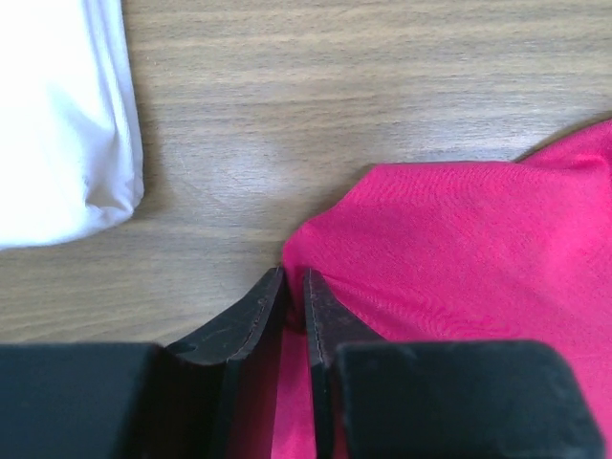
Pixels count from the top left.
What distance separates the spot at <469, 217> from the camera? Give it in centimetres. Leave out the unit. 14.0
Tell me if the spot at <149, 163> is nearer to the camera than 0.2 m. yes
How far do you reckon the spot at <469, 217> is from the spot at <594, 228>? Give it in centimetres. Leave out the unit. 4.8
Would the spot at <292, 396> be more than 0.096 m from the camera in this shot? yes
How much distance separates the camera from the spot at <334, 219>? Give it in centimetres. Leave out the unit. 14.2
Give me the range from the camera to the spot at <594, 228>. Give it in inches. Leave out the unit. 5.5
